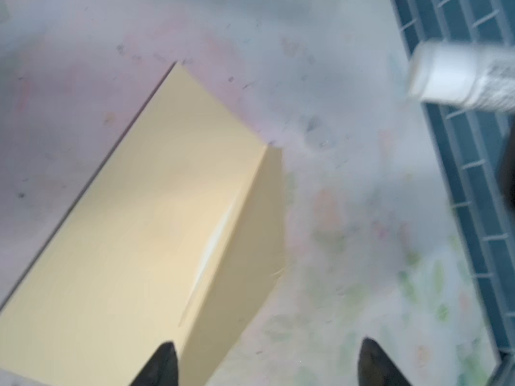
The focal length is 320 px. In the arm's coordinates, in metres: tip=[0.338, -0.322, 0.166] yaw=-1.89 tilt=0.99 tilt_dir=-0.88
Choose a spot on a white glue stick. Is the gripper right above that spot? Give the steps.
White glue stick: pixel (486, 77)
Spot straight below the gripper: (107, 317)
Offset right in the picture ≈ 0.073 m
Offset up in the picture ≈ 0.089 m
Picture right, in the arm's axes = (cos(yaw), sin(yaw)) = (cos(-1.89), sin(-1.89)) = (-0.314, -0.949)
Picture up, in the arm's axes = (-sin(yaw), cos(yaw)) = (0.949, -0.314)
Move = offset right × picture right + offset up × picture up = 0.073 × (-0.314, -0.949) + 0.089 × (0.949, -0.314) = (0.062, -0.097) m
Goal = tip + move = (0.338, -0.322) + (0.062, -0.097) = (0.400, -0.419) m
Length of the move = √(0.062² + (-0.097)²) = 0.115 m
Lined up (within 0.02 m)? 0.115 ≥ 0.02, so no
